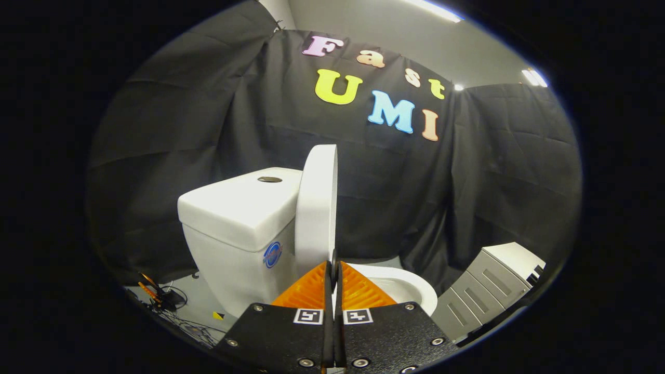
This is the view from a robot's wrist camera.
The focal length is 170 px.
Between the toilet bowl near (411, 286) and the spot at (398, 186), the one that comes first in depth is the toilet bowl near (411, 286).
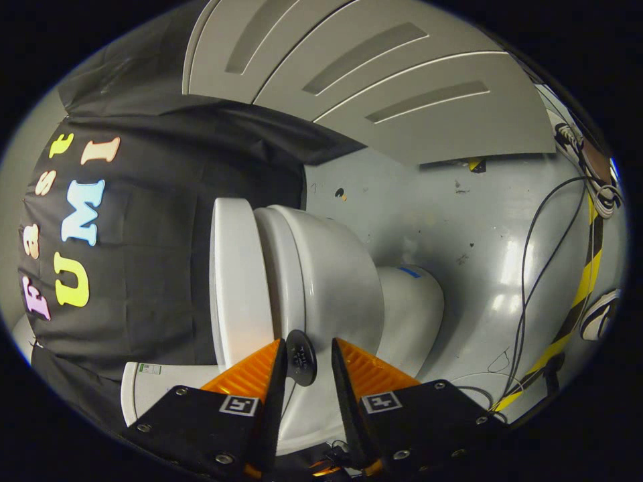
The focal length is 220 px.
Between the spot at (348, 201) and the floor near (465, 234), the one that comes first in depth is the floor near (465, 234).
